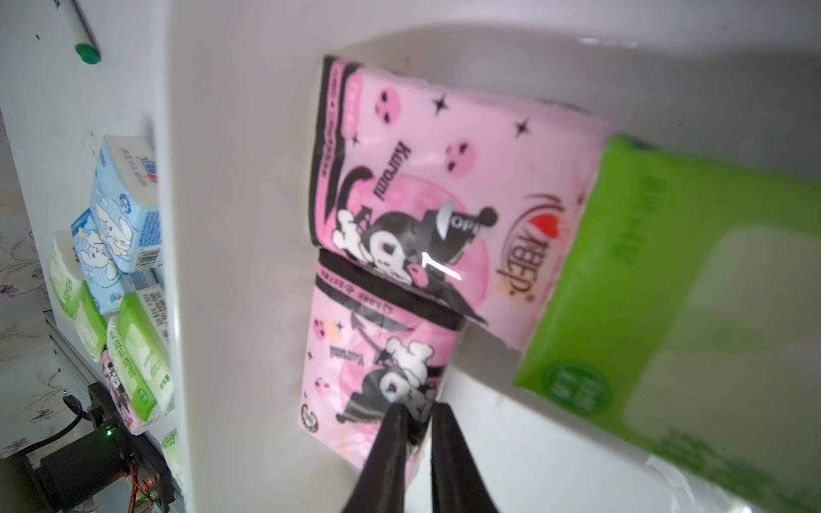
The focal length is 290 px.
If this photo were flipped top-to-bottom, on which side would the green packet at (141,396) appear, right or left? Left
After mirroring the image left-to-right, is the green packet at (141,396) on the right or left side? Right
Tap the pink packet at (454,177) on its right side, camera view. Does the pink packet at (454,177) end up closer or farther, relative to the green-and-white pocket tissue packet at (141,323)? Closer
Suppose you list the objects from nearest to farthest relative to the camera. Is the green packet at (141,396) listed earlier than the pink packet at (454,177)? No
